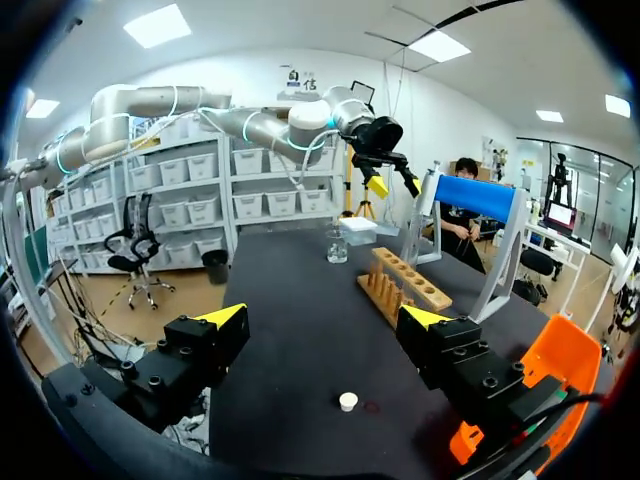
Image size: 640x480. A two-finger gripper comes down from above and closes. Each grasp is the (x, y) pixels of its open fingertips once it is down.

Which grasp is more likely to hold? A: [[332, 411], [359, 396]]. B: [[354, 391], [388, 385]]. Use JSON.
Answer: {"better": "A", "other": "misses"}

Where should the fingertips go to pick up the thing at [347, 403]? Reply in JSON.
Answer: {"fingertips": [[331, 403], [363, 406]]}

